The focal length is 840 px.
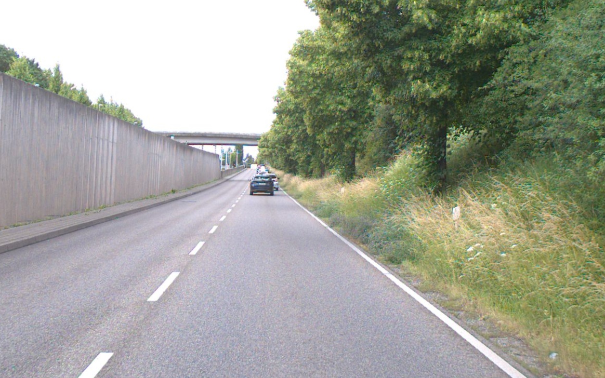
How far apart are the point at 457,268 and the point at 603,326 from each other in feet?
15.1

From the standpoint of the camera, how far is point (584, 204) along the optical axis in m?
11.6

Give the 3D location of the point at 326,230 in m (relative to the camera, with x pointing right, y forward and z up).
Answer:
(0.69, 24.25, -1.14)

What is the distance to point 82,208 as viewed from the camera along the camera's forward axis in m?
27.0

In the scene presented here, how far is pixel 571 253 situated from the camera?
994 cm

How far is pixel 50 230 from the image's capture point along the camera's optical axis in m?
19.8

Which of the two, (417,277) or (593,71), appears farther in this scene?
(417,277)

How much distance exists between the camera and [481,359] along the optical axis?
725 cm

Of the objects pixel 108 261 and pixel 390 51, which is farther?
pixel 390 51

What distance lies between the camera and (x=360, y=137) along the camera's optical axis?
39236mm

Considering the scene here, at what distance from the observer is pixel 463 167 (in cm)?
2236

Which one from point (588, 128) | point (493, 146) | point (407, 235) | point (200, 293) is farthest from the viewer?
point (493, 146)

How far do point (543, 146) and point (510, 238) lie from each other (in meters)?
6.35

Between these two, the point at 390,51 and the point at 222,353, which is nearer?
the point at 222,353

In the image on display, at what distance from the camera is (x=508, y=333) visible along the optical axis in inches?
342

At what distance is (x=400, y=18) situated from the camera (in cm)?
1924

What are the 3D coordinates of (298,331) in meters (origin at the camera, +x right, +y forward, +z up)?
(-0.04, 8.40, -1.35)

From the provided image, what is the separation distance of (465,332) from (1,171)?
12.9 m

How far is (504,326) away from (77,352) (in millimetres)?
4492

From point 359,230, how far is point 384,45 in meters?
4.40

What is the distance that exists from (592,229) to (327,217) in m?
20.8

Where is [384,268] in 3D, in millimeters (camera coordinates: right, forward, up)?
(1397, 14374, -1287)

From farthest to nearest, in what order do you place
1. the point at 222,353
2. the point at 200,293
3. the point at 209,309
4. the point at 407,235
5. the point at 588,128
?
the point at 407,235 → the point at 588,128 → the point at 200,293 → the point at 209,309 → the point at 222,353
